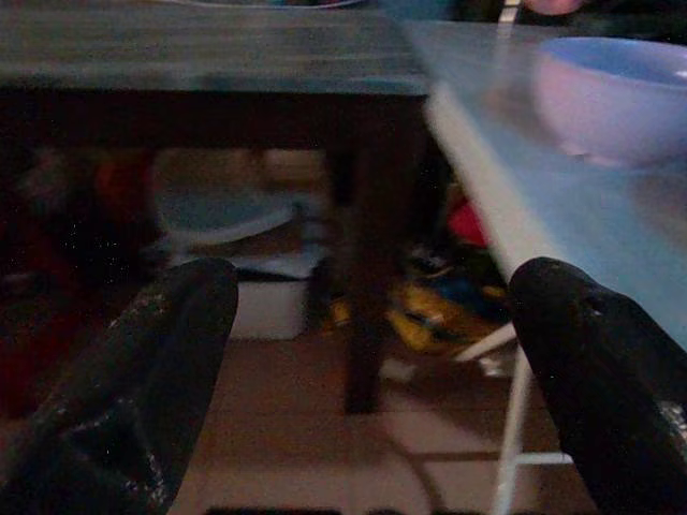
Question: camera to the surface at (642,126) distance pls
Answer: 28.4 centimeters

Question: Where in the image do you see a bowl, and how far from the camera (in cm)?
Answer: (617,97), 27.7 centimeters

Question: What is the depth value of the surface at (130,436)?
Answer: 5.8 centimeters

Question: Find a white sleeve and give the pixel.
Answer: can't see any white sleeve

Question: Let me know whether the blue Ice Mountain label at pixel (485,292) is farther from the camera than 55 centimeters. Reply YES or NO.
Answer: not in view

